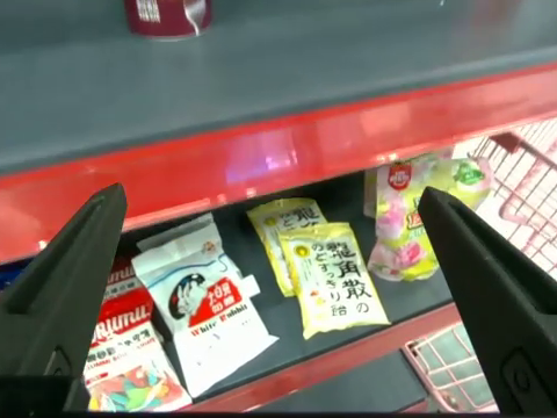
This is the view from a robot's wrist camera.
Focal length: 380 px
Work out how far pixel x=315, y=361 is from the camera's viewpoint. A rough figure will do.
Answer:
Roughly 54 centimetres.
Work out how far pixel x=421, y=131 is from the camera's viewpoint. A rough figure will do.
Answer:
Roughly 25 centimetres.
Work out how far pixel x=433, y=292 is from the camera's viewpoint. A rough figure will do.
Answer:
Roughly 63 centimetres.
